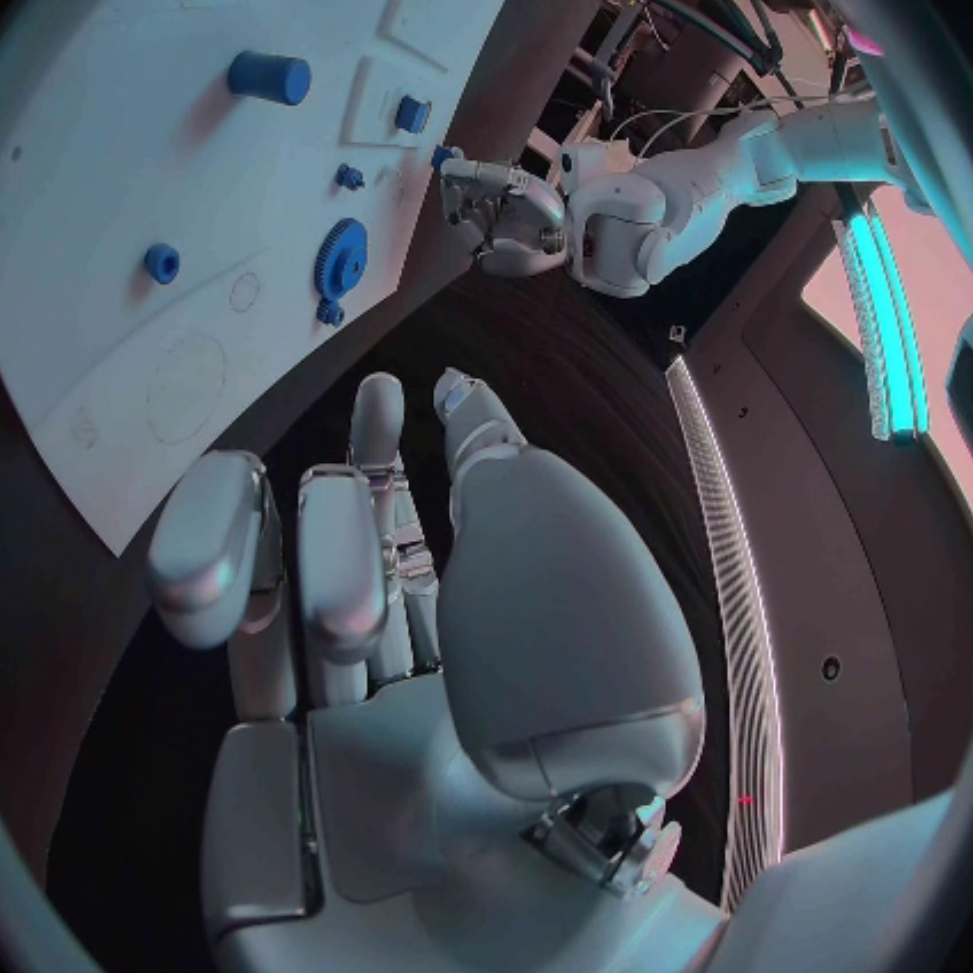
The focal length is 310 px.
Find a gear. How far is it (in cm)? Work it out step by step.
Location: (343, 251)
Endpoints: (316, 317), (359, 221)
Size in the image = √((359 − 316)² + (317 − 221)²) = 105 px
Actual size ≈ 7.9 cm
Depth = focal length × actual size ÷ size in the image = 310 × 7.9 ÷ 105 = 23.3 cm
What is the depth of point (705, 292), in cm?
215.5
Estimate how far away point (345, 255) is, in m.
0.217
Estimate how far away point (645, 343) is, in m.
2.315
